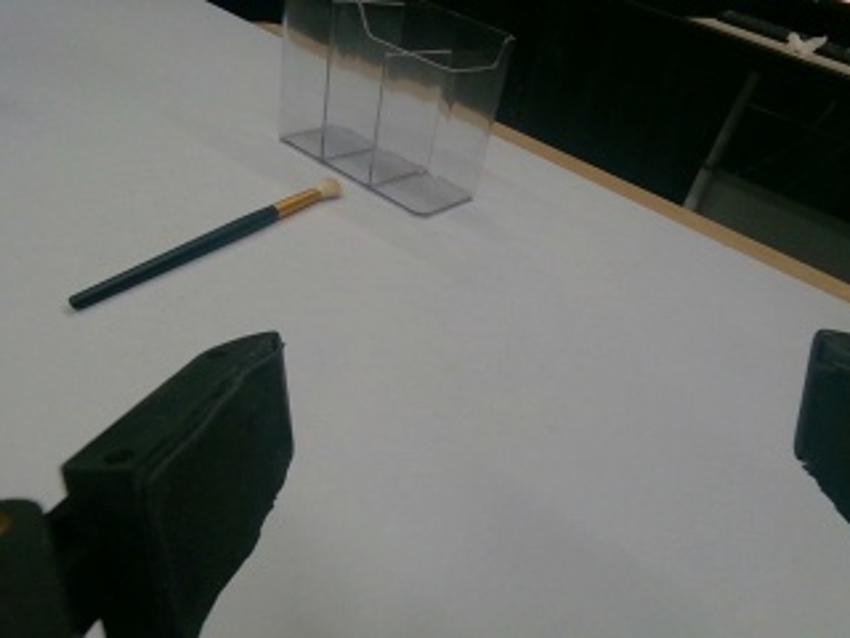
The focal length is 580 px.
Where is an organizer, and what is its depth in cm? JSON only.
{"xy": [394, 65], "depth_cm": 30.6}
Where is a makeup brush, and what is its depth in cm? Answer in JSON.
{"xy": [261, 219], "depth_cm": 28.7}
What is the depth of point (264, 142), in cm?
37.1
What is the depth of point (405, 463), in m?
0.195
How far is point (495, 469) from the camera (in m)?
0.203
